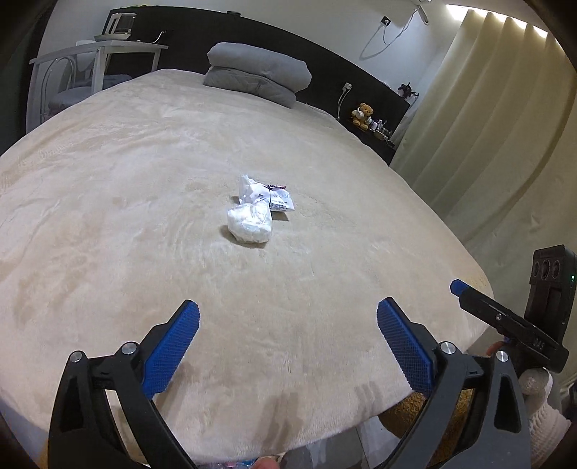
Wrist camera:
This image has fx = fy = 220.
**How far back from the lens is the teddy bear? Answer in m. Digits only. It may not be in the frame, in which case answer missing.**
1.785

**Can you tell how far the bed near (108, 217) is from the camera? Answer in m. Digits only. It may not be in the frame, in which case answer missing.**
0.190

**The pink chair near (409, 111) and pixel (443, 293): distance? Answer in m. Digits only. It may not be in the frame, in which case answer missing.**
missing

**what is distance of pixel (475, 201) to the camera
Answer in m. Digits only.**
1.075

